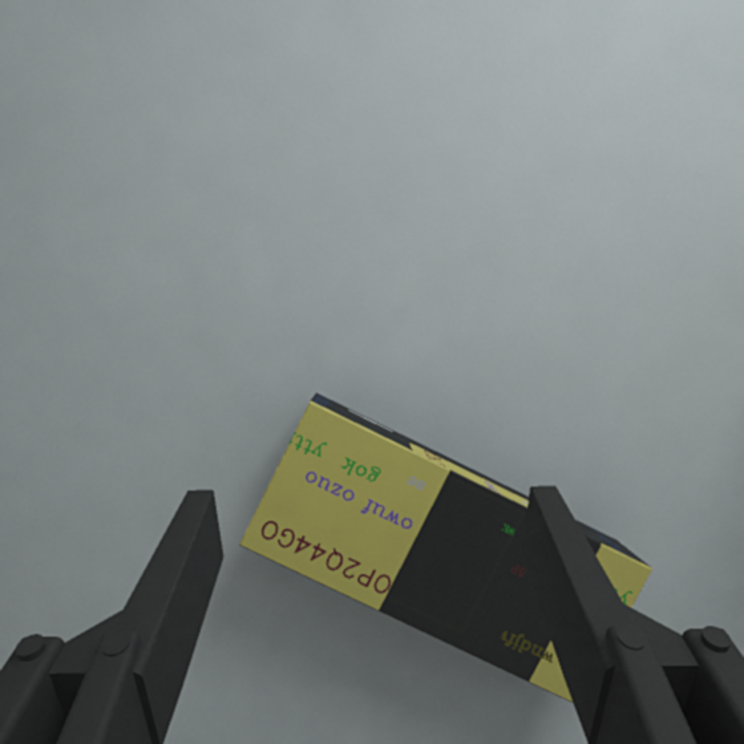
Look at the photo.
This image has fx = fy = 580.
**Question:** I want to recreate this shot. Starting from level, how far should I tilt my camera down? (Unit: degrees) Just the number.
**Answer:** 86

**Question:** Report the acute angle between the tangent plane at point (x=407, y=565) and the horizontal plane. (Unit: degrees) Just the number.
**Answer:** 0

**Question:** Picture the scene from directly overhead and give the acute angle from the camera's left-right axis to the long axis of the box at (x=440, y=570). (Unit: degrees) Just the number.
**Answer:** 26

